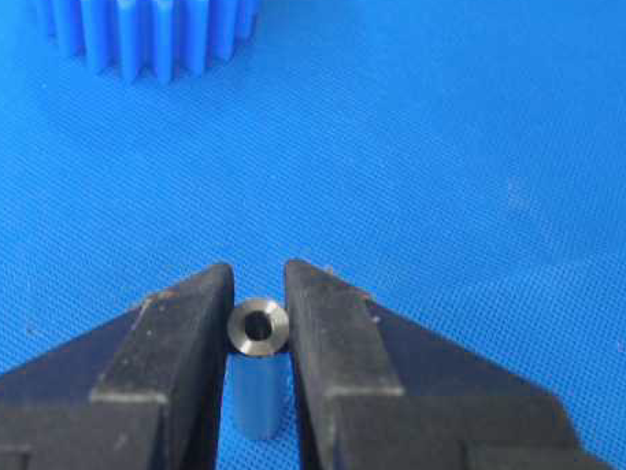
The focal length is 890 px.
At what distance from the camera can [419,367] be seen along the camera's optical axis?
0.311 ft

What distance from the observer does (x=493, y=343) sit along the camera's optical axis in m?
0.211

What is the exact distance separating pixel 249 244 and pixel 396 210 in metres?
0.039

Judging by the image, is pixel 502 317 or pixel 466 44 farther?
pixel 466 44

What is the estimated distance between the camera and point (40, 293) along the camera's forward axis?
0.659 feet

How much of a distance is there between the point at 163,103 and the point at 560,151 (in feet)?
0.352

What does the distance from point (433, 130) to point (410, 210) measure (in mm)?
27

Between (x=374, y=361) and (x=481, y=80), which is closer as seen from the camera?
(x=374, y=361)

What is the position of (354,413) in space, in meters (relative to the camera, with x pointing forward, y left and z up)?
(0.083, -0.004, -0.017)

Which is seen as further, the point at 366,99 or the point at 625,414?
the point at 366,99

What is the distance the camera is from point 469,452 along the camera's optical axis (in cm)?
7.7

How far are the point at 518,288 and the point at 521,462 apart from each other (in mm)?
148

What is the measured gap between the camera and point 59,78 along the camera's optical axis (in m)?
0.234

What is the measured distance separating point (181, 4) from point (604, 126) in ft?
0.395

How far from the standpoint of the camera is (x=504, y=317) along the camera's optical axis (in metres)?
0.215

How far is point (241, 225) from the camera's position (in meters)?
0.218

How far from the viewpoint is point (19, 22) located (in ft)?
0.792

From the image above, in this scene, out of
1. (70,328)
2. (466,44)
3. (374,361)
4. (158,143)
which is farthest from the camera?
(466,44)

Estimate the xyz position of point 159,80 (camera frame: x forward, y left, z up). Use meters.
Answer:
(0.238, 0.041, 0.042)

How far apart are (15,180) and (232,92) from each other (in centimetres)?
6.2

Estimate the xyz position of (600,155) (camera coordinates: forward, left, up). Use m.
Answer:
(0.246, -0.078, 0.021)

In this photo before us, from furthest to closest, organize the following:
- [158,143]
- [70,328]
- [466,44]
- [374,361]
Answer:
[466,44]
[158,143]
[70,328]
[374,361]

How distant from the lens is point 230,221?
8.61 inches
